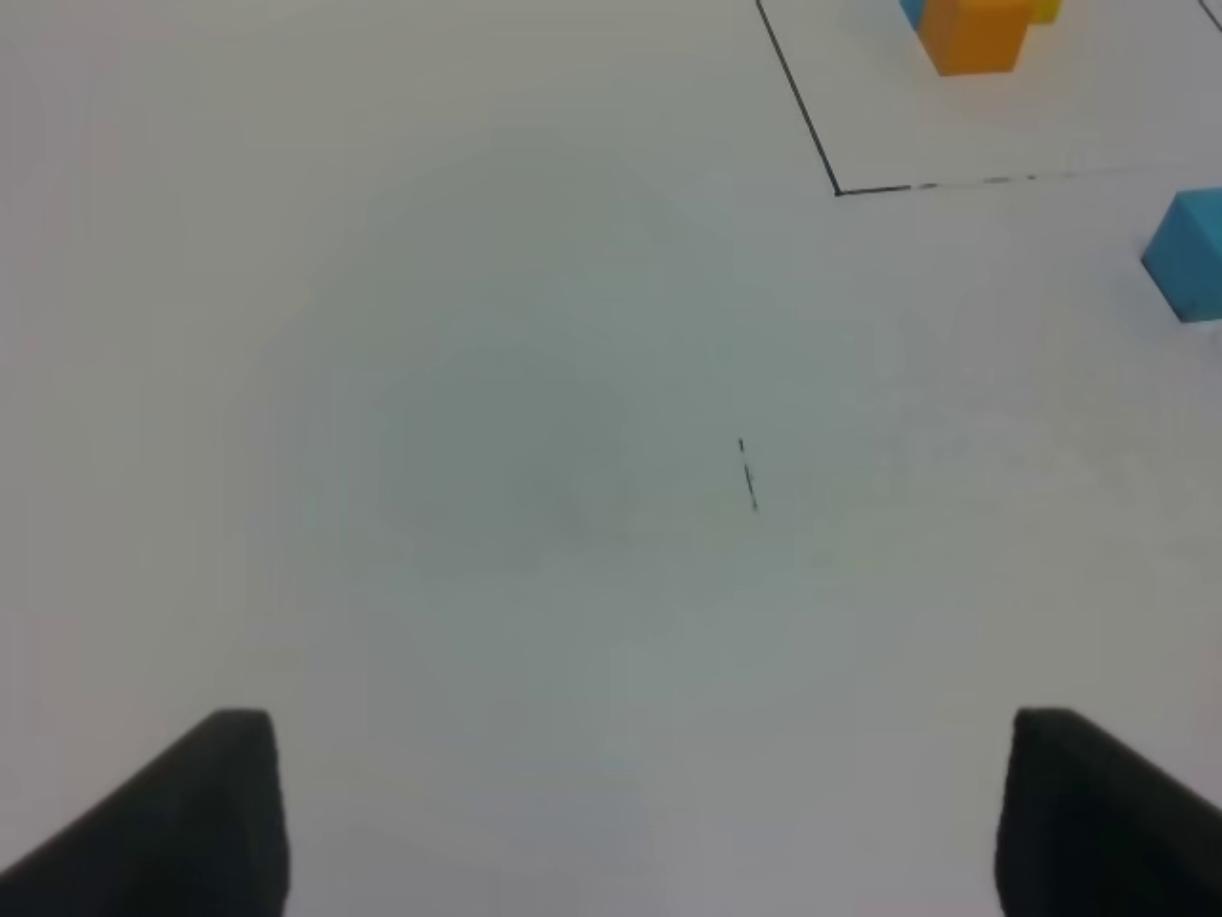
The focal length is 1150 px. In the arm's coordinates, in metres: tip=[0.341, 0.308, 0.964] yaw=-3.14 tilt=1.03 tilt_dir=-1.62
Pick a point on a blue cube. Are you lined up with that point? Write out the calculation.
Blue cube: pixel (1180, 258)
Going straight down, the gripper lands: below the picture
Error right in the picture ~ 0.252 m
Error up in the picture ~ 0.306 m
Picture right, in the arm's axes = (cos(yaw), sin(yaw)) = (cos(-3.14), sin(-3.14)) = (-1.000, -0.002)
Picture up, in the arm's axes = (-sin(yaw), cos(yaw)) = (0.002, -1.000)
Move = error right * picture right + error up * picture up = 0.252 * (-1.000, -0.002) + 0.306 * (0.002, -1.000) = (-0.251, -0.307) m
Goal = tip + move = (0.341, 0.308) + (-0.251, -0.307) = (0.090, 0.001) m
Distance to move = sqrt((-0.251)**2 + (-0.307)**2) = 0.397 m
Lined up (within 0.02 m)? 0.397 >= 0.02, so no
